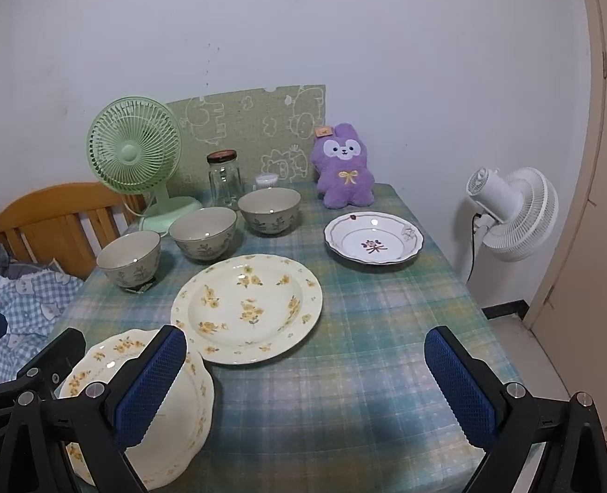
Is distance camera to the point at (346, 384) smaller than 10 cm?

No.

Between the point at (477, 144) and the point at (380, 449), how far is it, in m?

0.847

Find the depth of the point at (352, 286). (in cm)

42.6

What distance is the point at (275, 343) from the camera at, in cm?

30.4

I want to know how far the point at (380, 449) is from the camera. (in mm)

219

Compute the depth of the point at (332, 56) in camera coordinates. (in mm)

596

